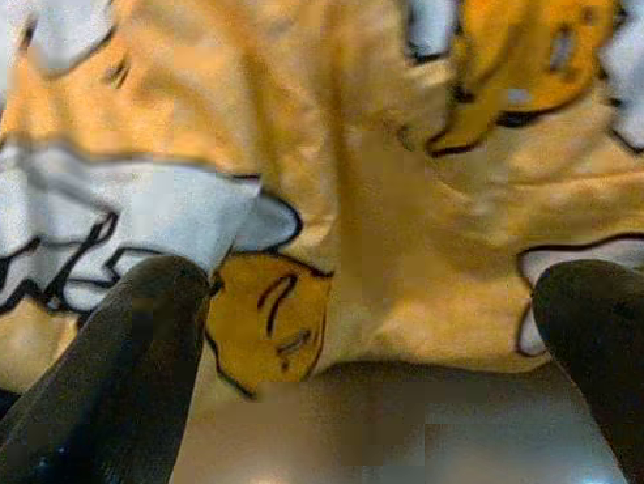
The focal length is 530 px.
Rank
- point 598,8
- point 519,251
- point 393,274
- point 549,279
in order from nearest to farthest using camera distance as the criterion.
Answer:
point 549,279 → point 598,8 → point 519,251 → point 393,274

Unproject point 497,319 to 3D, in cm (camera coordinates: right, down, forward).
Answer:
(15.2, 6.8, 46.2)

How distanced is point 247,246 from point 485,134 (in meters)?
0.188

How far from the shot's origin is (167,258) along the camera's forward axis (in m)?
0.100

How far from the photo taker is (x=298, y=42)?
1.152ft

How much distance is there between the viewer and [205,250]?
0.351 m

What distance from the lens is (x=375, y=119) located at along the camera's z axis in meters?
0.368

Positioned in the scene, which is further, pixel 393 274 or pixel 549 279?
pixel 393 274

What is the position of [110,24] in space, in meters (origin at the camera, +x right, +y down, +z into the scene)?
(-0.154, -0.158, 0.390)

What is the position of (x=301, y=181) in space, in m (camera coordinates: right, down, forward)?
(-0.015, -0.043, 0.381)

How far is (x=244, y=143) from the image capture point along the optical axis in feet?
1.214

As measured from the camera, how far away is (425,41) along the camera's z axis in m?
0.350

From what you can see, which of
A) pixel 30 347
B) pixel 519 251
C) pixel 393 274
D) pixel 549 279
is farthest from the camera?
pixel 393 274

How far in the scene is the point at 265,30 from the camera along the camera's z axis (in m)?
0.355

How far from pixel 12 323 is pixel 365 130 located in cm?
24.2

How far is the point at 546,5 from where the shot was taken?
1.122 feet

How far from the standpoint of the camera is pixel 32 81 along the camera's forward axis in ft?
1.301

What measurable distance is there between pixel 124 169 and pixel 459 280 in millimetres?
280

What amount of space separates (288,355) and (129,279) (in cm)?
40.5

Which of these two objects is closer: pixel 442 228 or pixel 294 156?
pixel 294 156

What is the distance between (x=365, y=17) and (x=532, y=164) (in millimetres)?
150

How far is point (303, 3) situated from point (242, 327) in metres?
0.251
